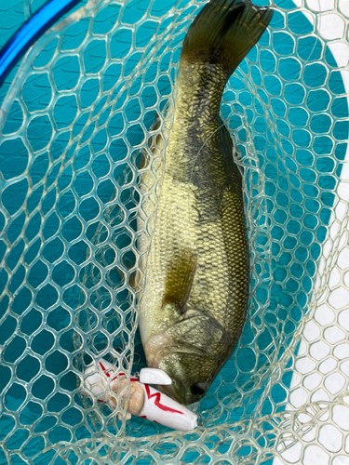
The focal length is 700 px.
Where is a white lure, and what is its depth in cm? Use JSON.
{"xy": [139, 395], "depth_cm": 62.7}
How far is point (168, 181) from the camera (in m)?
0.64
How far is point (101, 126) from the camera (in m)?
0.60
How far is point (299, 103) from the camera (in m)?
0.74
